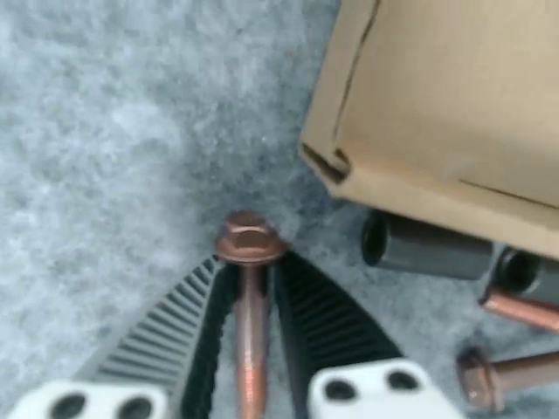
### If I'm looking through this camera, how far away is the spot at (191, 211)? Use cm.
Its depth is about 12.6 cm.

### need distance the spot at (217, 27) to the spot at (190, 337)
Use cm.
About 8.5 cm, straight-line.

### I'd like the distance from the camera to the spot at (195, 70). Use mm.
Its depth is about 116 mm.

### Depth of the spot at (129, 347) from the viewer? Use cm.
Close to 8.9 cm.

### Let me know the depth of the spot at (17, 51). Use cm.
Roughly 11.2 cm.

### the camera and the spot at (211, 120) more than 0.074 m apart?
Yes

